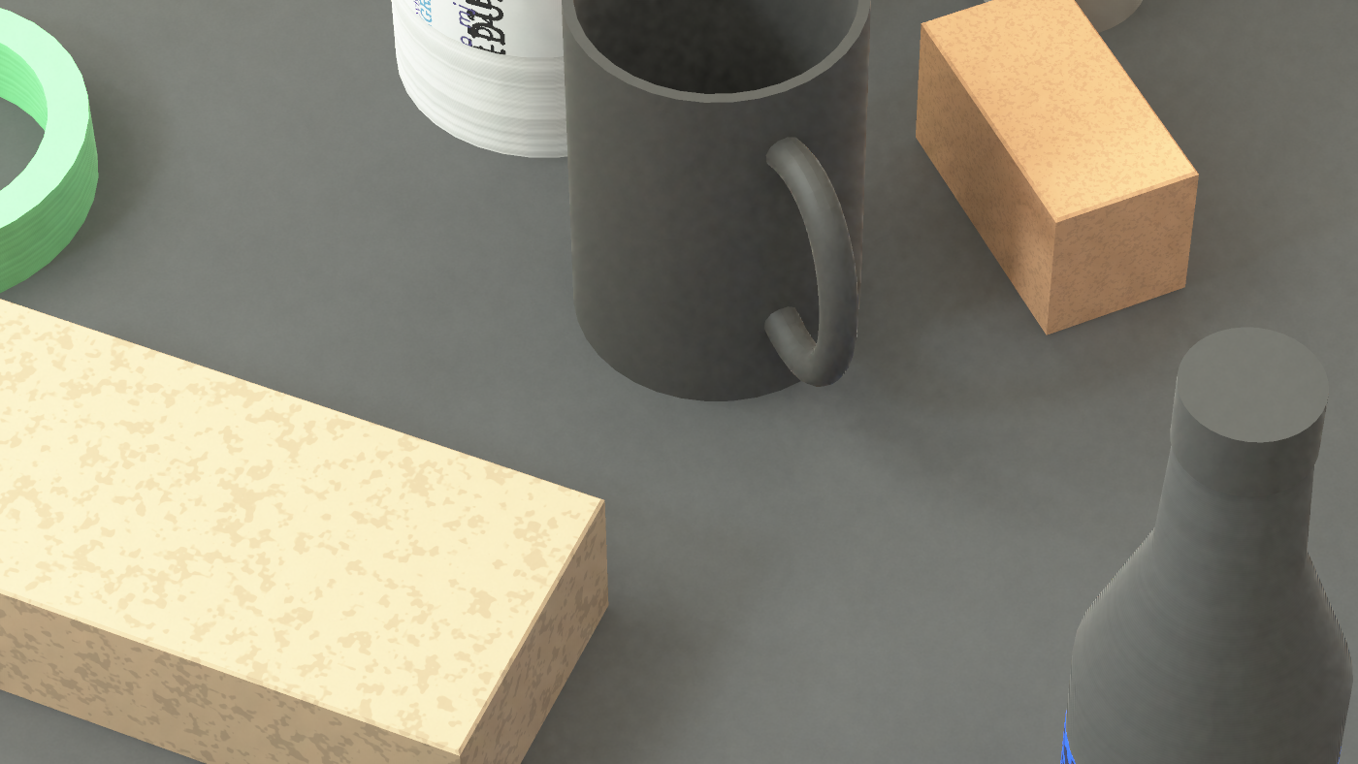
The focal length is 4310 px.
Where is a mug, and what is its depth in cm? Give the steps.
Pixel: (718, 188)
Endpoints: (569, 200), (863, 200)
Apparent size = 863 - 569 = 294 px
True size: about 7.7 cm
Depth = focal length * true size / apparent size = 4310 * 7.7 / 294 = 112.9 cm
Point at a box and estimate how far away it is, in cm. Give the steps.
Pixel: (1054, 158)
Endpoints: (961, 11), (1150, 297)
Apparent size = sqrt((1150 - 961)^2 + (297 - 11)^2) = 343 px
True size: about 9.4 cm
Depth = focal length * true size / apparent size = 4310 * 9.4 / 343 = 118.1 cm
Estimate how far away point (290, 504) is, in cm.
107.4
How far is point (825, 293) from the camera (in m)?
1.078
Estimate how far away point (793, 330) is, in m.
1.127
